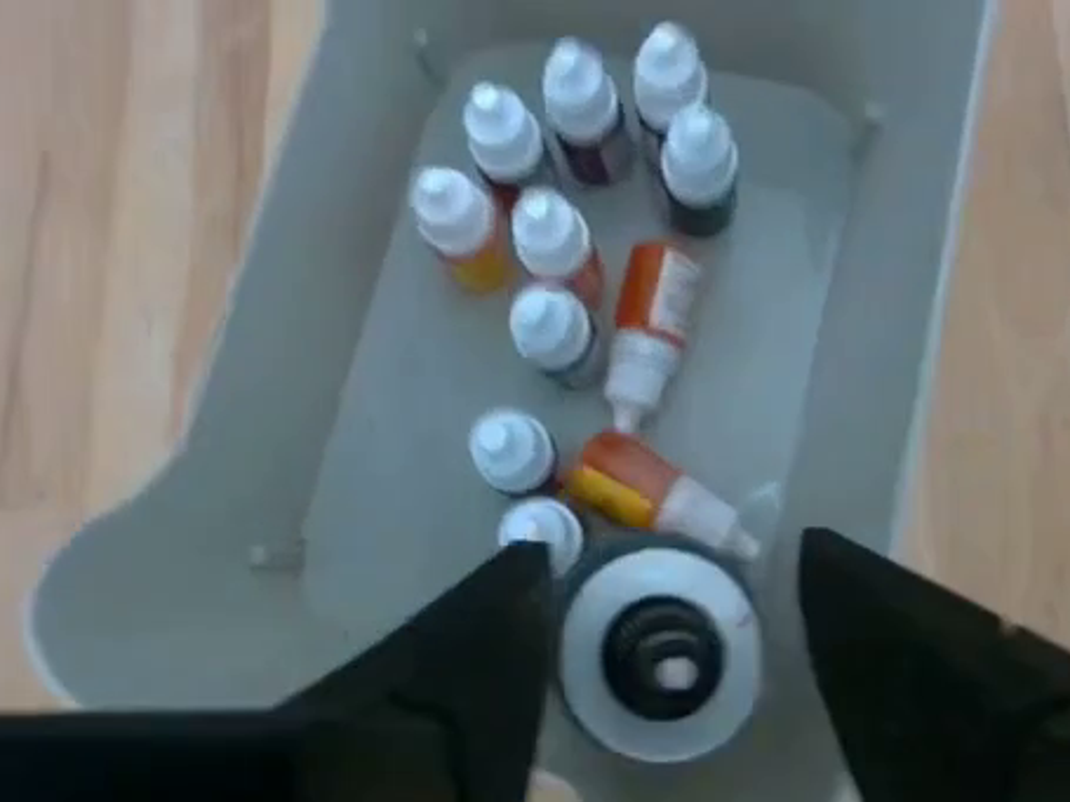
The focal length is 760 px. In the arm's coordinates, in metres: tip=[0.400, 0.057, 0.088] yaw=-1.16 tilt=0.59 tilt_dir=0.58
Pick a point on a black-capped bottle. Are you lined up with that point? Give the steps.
Black-capped bottle: pixel (657, 652)
Going straight down, the gripper lands at: (684, 567)
Offset right in the picture: about -0.005 m
Offset up in the picture: about -0.015 m
Picture right, in the arm's axes = (cos(yaw), sin(yaw)) = (cos(-1.16), sin(-1.16)) = (0.399, -0.917)
Picture up, in the arm's axes = (-sin(yaw), cos(yaw)) = (0.917, 0.399)
Move = offset right * picture right + offset up * picture up = -0.005 * (0.399, -0.917) + (-0.015) * (0.917, 0.399) = (-0.016, -0.001) m
Target = tip + move = (0.400, 0.057) + (-0.016, -0.001) = (0.384, 0.056) m
Length of the move = sqrt((-0.016)^2 + (-0.001)^2) = 0.016 m
Lined up (within 0.02 m)? 0.016 < 0.02, so yes
